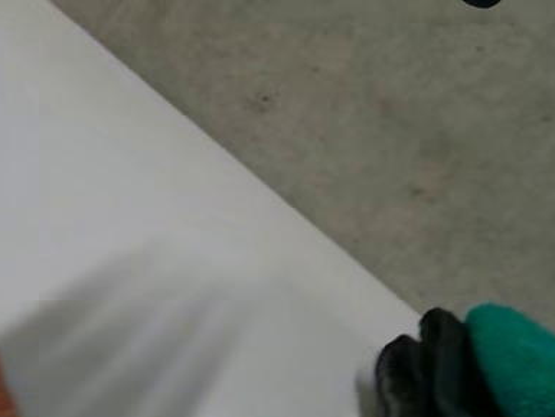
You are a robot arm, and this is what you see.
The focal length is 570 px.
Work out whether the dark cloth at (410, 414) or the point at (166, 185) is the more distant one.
The point at (166, 185)

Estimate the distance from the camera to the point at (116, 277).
33.4 centimeters

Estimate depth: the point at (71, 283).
30.3 centimeters

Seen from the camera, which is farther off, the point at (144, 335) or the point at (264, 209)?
The point at (264, 209)

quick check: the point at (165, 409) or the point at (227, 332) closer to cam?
The point at (165, 409)

